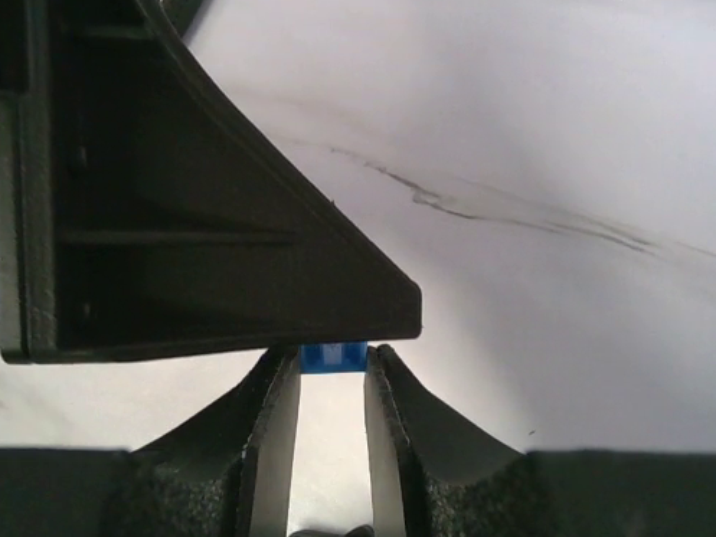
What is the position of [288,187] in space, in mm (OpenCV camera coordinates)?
(-15, -17, 119)

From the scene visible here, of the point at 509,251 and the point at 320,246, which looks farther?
the point at 509,251

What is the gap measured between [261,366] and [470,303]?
0.406 ft

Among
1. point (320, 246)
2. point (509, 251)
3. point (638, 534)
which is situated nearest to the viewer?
point (638, 534)

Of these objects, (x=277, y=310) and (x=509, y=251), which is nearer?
(x=277, y=310)

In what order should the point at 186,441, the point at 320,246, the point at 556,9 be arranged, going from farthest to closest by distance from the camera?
the point at 556,9
the point at 320,246
the point at 186,441

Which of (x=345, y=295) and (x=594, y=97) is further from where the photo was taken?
(x=594, y=97)

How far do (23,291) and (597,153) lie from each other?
209 mm

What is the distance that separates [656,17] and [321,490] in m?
0.238

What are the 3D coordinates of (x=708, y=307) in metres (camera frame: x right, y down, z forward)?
(0.122, 0.014, 0.199)

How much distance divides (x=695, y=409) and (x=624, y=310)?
0.040 m

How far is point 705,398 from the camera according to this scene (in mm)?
190

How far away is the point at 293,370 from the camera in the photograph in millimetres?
117

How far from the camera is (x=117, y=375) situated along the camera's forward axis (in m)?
0.263

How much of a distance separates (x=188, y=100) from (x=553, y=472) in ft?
0.335

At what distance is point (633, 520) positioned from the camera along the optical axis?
3.2 centimetres

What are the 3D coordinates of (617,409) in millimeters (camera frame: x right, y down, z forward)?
(90, 49, 197)

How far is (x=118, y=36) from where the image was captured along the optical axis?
0.106 m

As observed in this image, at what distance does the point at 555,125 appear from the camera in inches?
9.40

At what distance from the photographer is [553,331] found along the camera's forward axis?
21.1cm

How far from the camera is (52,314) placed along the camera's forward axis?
100 millimetres

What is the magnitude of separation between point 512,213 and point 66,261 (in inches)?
6.87

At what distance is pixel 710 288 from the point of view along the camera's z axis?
0.201m
